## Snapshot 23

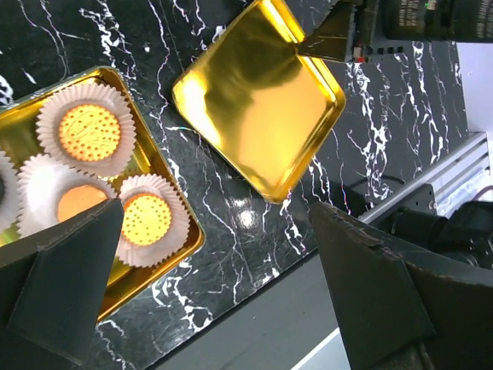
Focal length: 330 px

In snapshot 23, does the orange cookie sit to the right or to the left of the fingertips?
left

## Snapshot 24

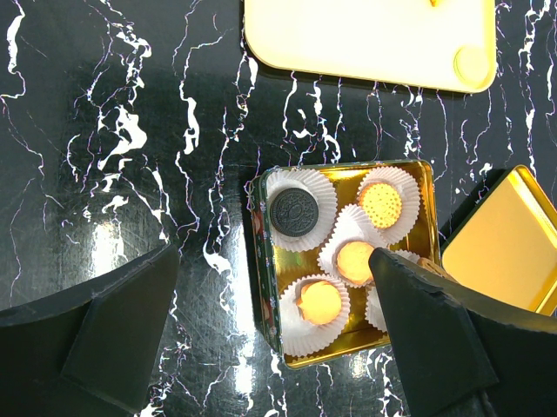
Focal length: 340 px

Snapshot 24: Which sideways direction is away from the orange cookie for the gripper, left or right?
left

